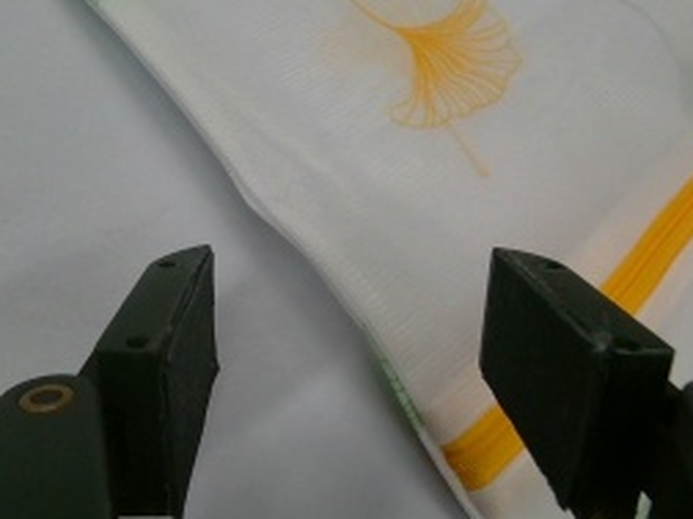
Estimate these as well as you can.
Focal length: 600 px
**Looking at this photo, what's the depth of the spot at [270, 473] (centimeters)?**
Roughly 11.9 cm.

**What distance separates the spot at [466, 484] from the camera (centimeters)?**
Looks like 13.1 cm.

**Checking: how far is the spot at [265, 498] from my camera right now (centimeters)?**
Somewhere near 11.8 cm.

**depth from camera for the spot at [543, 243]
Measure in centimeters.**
The camera is 16.0 cm from the spot at [543, 243].

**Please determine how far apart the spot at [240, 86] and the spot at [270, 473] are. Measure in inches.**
~3.5 in

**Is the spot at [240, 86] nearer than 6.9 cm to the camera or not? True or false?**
False.

